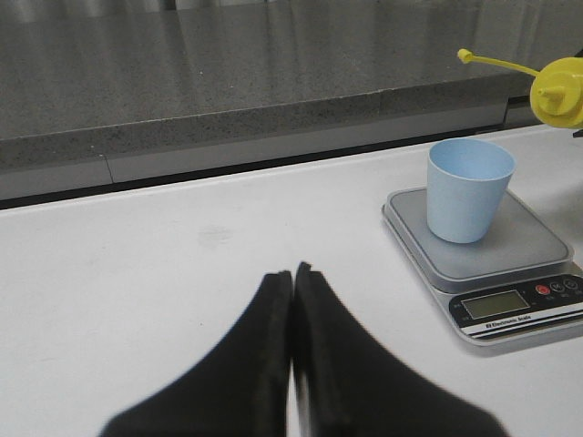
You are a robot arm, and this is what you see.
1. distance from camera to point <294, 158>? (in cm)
65.8 cm
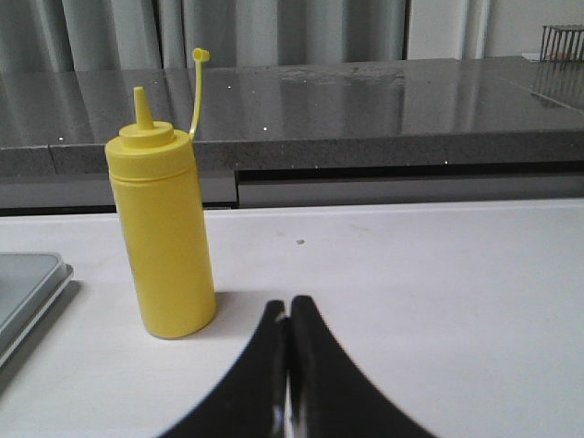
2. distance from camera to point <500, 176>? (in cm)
59.3 cm
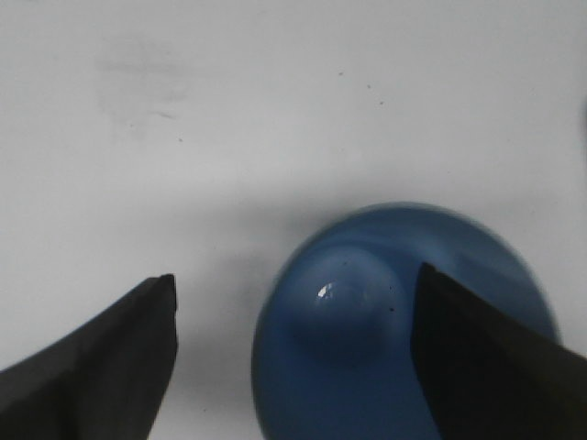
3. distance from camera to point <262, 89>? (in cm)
19.7 cm
